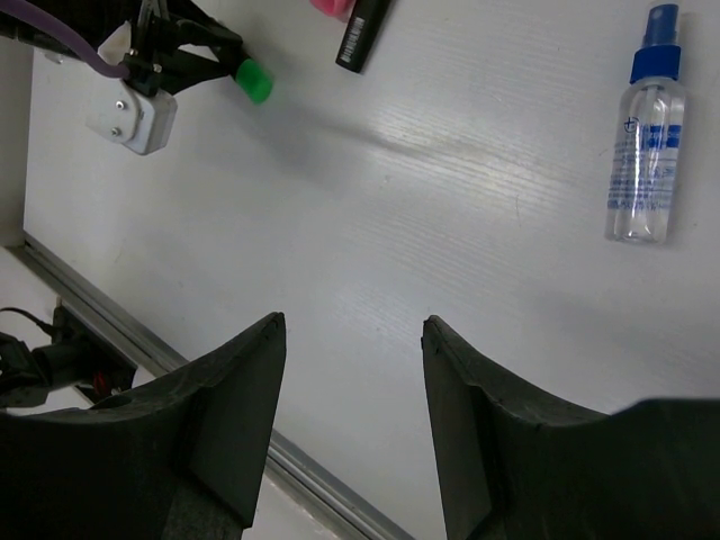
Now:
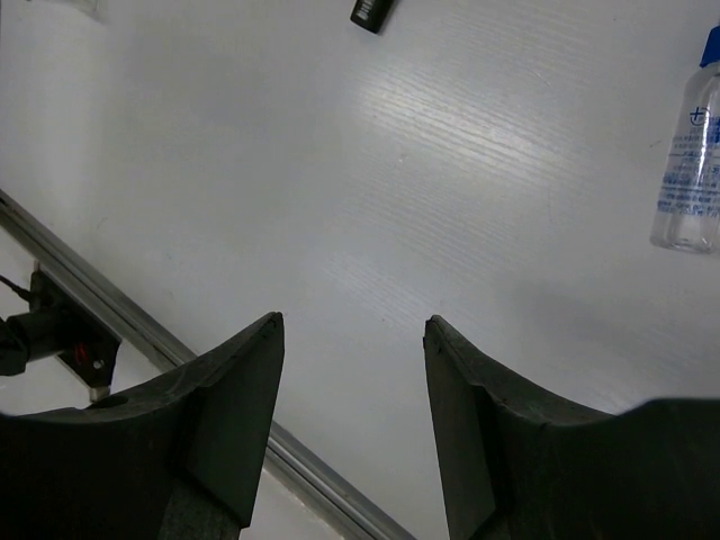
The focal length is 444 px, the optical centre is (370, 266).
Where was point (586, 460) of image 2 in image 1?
on the gripper
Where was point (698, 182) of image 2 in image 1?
[637, 181]
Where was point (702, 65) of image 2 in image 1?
[631, 82]
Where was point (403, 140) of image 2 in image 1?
[386, 163]
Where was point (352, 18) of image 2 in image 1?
[337, 61]
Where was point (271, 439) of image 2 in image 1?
[279, 454]
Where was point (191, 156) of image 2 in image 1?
[200, 191]
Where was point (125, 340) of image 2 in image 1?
[140, 366]
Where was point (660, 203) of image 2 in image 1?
[609, 202]
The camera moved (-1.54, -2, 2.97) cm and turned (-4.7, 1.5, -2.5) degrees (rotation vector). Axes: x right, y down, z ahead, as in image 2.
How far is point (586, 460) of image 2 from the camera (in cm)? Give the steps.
In image 1: it moves with the camera, so can't triangulate
Estimated depth ≈ 4.4 cm
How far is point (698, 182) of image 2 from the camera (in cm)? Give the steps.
In image 1: (637, 181)
Lens distortion: small
With the camera's turn undone = (637, 181) rotated by (4.7, -1.5, 2.5) degrees = (630, 156)
Shift in x = 630 - 698 = -68 px
Pixels from centre = 630 - 370 = 260 px
Depth = (focal length × move right - pixels from centre × move ahead) / shift = (444 × (-1.54) - 260 × 2.97) / (-68) = (-683.76 - 772.2) / (-68) = -1455.96 / (-68) = 21.4 cm
